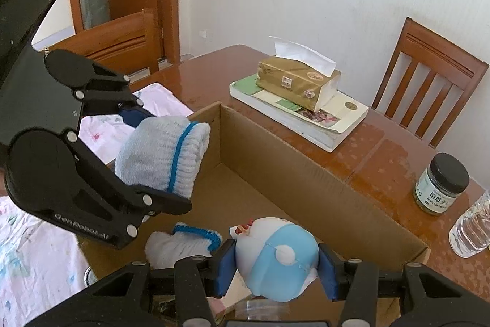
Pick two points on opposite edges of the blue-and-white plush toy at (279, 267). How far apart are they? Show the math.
Actual span: about 4.1 cm
Edges: (269, 217), (286, 301)
Apparent span = sqrt((286 - 269)^2 + (301 - 217)^2) = 86 px
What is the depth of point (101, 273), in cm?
17.2
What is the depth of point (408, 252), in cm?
23.6
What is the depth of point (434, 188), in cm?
35.2
